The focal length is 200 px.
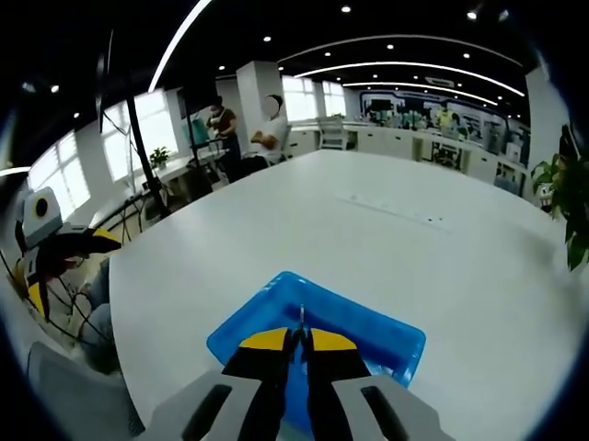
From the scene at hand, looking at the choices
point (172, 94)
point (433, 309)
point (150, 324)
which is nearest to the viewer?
point (433, 309)

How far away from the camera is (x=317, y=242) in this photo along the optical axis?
0.347 m

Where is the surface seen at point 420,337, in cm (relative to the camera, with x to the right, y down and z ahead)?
(10.6, 8.9, 12.6)

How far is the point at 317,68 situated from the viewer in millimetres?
3757

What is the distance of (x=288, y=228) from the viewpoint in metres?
0.395

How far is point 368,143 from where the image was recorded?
7.591ft

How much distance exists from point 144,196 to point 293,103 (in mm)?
5400

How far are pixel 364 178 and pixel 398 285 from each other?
44.3 centimetres

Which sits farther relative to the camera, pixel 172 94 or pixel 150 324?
pixel 172 94

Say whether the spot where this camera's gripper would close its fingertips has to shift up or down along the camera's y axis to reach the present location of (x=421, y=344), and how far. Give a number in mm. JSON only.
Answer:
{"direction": "down", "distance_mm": 32}

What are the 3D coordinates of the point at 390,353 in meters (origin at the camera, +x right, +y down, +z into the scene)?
(0.096, 0.122, 0.156)

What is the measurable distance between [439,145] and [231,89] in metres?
5.132

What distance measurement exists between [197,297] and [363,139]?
8.919 ft

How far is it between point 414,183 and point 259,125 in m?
3.569

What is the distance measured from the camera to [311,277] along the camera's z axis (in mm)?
277

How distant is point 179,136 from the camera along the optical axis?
10.687ft

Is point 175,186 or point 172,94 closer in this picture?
point 175,186

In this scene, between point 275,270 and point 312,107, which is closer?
point 275,270

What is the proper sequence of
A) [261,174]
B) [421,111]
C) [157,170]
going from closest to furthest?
[261,174] < [157,170] < [421,111]

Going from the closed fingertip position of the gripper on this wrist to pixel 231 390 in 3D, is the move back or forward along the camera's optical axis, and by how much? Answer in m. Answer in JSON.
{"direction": "back", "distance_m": 0.080}

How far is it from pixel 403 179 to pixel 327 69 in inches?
211.18

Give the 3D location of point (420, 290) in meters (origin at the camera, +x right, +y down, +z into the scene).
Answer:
(0.172, 0.078, 0.224)

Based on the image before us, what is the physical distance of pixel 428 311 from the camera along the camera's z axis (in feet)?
0.636

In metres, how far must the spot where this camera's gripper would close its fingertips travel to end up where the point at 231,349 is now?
0.086

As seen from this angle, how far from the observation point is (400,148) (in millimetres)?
2051

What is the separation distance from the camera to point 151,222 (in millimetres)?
1619

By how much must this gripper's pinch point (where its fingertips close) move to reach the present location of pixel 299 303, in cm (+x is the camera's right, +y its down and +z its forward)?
(-0.1, 2.0, 9.5)
